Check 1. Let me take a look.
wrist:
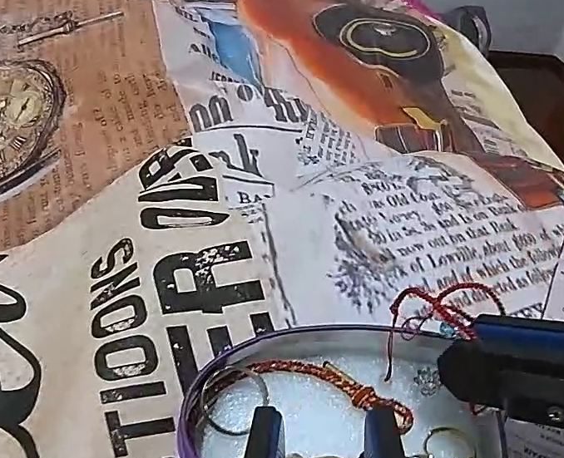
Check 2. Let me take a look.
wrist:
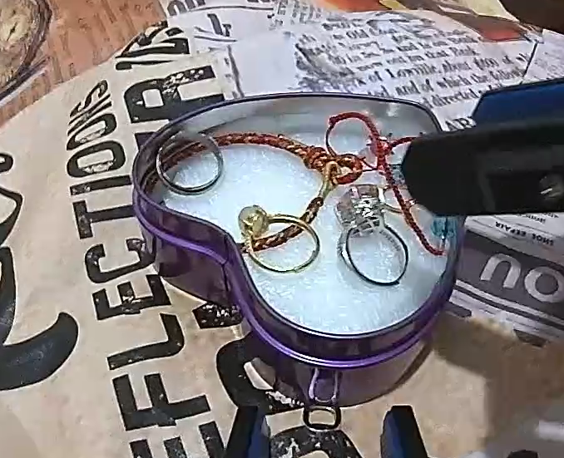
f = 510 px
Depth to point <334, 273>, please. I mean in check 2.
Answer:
5.3 in
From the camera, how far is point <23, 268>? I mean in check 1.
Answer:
9.2 in
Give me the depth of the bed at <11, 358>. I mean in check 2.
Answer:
5.3 in
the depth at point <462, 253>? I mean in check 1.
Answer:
9.0 in
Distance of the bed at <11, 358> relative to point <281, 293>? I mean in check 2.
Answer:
3.3 in
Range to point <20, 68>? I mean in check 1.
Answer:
15.8 in
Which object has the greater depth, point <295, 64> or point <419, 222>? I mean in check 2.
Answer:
Point <295, 64>
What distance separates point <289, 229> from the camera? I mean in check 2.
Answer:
5.8 in
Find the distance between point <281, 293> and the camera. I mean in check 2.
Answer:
5.1 in
